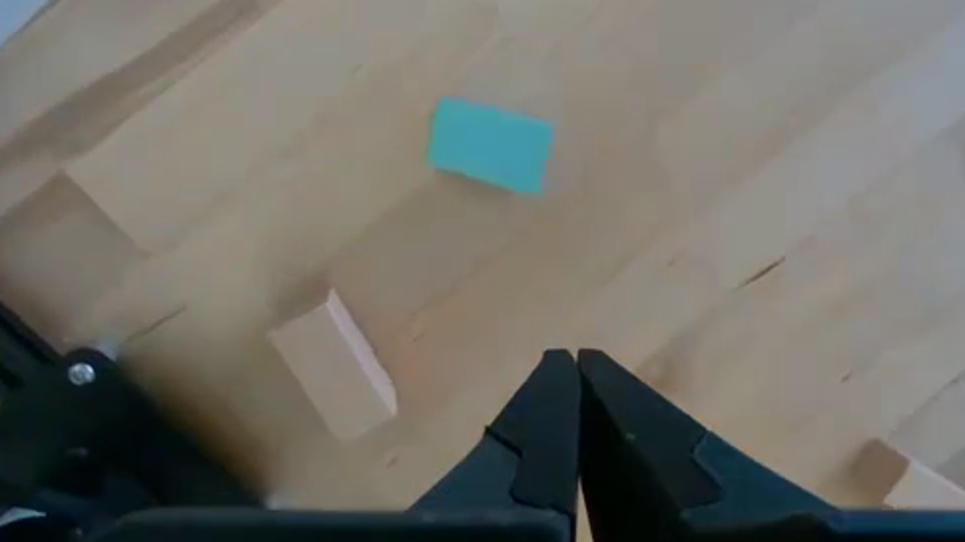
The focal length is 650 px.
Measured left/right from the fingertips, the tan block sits 8.5 cm to the left.
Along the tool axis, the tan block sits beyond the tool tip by 15.7 cm.
